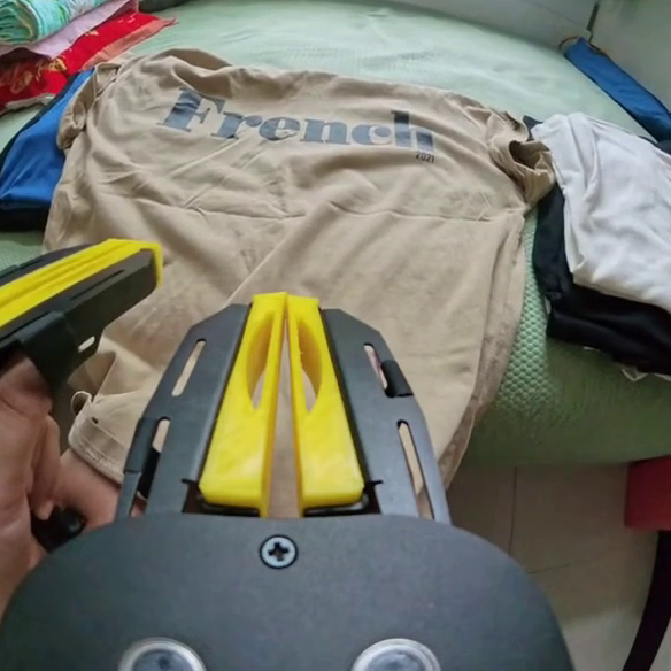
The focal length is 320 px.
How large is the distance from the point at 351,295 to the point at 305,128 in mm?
301

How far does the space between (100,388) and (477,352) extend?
37.4 cm

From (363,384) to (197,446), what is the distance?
0.044 metres

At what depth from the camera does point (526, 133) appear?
1.364 ft

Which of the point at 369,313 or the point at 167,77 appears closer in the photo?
the point at 369,313

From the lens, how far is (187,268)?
0.313 m

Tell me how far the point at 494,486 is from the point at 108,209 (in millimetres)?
964

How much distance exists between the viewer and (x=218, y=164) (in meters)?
0.373

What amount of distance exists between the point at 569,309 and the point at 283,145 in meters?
0.409

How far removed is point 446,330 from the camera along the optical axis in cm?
29.2

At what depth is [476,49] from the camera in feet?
2.452

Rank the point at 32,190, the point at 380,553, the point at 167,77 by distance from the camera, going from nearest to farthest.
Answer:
the point at 380,553 < the point at 32,190 < the point at 167,77

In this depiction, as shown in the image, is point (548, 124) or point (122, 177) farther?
point (548, 124)

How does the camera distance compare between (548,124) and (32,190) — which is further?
(548,124)

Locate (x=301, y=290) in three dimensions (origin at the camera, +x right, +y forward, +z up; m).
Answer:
(-0.032, 0.306, 0.044)

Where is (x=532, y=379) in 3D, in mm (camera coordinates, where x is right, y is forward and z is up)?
(202, 299, -47)

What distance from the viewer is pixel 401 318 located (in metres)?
0.299

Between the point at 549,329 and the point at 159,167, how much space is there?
0.506 meters

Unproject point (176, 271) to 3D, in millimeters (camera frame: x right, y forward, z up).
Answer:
(-170, 312, 67)

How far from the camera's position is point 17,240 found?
31.1cm

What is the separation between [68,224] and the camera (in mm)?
296

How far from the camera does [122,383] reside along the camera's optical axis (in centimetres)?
28.3

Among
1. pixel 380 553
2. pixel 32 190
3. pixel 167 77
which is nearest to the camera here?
pixel 380 553
